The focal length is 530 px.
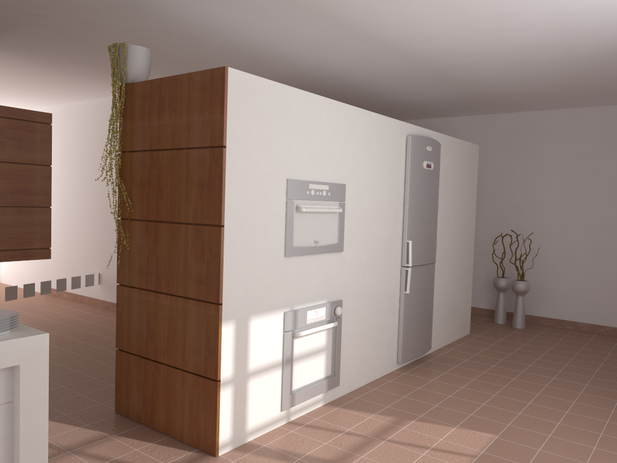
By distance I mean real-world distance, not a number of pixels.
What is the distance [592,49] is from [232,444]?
141 inches

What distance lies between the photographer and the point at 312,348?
339cm

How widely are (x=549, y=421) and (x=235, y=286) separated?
7.20 feet

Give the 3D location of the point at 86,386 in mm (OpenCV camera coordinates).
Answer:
(-1553, 1085, 3738)

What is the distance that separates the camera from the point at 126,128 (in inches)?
125

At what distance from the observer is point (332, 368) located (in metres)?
3.58

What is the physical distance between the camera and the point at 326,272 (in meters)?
3.48

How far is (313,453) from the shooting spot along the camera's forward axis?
2.85 meters

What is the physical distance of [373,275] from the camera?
13.0 ft

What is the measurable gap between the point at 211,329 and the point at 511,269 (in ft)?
15.5

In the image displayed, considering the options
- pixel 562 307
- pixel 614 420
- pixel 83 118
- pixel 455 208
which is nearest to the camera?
pixel 614 420

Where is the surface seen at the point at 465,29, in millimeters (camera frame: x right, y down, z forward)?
(1024, -1319, 3488)

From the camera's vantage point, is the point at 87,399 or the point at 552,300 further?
the point at 552,300

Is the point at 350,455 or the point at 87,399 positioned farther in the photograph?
the point at 87,399

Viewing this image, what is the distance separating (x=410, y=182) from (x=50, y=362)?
3.21 metres

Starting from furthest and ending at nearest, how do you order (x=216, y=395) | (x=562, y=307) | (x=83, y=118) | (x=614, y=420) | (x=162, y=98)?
(x=83, y=118) > (x=562, y=307) > (x=614, y=420) > (x=162, y=98) > (x=216, y=395)

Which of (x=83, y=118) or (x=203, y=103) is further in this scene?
(x=83, y=118)

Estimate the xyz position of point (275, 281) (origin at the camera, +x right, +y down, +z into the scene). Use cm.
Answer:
(-19, 29, 307)

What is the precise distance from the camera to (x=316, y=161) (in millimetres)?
3319

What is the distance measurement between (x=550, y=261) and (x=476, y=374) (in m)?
2.50

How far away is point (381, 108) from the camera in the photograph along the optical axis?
6.43 m

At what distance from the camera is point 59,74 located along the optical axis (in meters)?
5.17

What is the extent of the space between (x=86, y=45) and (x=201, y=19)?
124 centimetres
